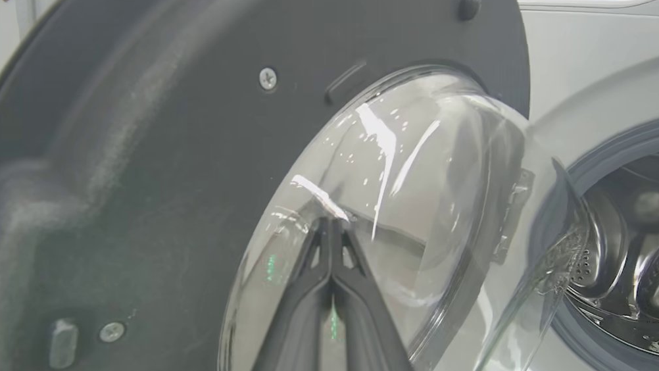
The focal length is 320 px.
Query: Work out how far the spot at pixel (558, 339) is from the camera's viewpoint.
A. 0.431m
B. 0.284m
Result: A.
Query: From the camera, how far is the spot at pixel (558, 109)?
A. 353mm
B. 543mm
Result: A.
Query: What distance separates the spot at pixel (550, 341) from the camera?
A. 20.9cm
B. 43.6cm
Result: B.
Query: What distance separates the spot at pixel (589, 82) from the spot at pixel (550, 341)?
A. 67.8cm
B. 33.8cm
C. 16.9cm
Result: B.
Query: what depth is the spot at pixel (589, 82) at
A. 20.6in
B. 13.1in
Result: B.
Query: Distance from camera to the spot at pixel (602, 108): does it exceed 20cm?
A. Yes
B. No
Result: A.
